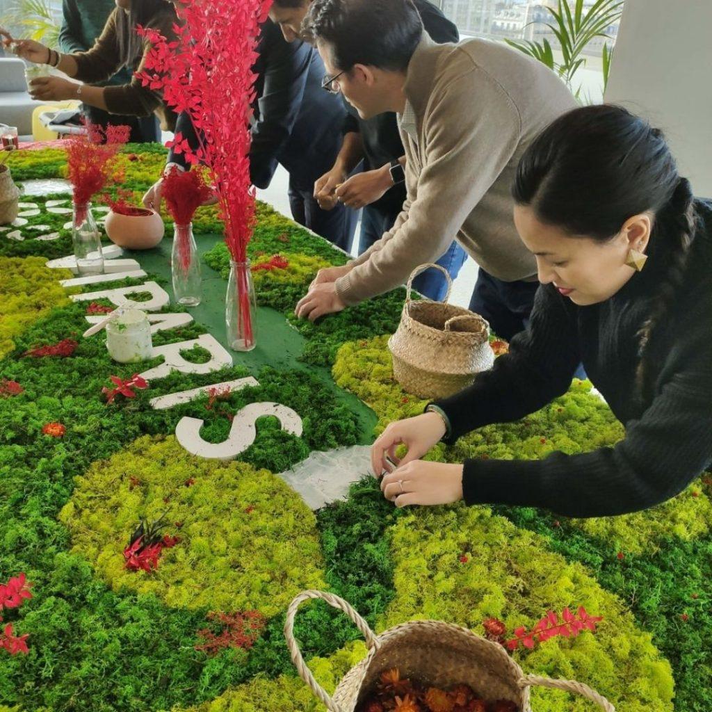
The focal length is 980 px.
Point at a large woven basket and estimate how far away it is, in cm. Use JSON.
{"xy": [438, 345], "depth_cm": 212.9}
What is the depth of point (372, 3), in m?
2.176
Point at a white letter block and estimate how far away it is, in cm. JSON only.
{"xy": [237, 432], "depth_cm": 208.0}
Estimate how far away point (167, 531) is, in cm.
181.5
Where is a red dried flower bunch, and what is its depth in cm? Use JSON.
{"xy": [554, 628], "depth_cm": 166.3}
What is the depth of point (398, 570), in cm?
177.2
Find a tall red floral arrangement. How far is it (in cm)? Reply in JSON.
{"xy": [93, 159], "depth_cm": 264.7}
